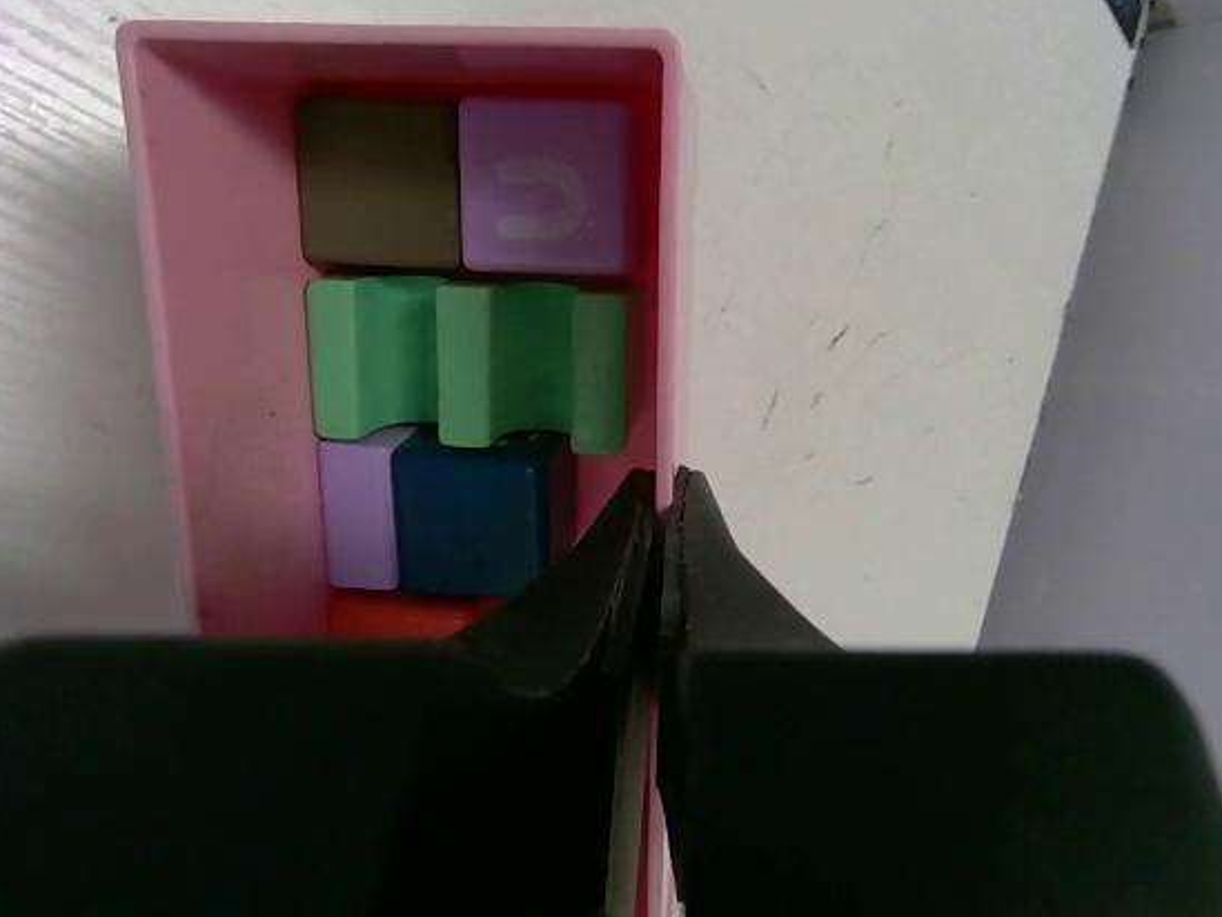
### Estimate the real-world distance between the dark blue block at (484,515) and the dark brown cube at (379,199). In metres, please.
0.058 metres

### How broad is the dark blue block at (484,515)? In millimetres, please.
32 millimetres

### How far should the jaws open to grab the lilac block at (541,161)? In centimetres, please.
2.8 centimetres

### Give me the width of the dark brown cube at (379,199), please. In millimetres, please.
27 millimetres

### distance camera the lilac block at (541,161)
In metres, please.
0.144 metres

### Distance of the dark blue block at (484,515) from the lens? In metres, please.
0.159 metres

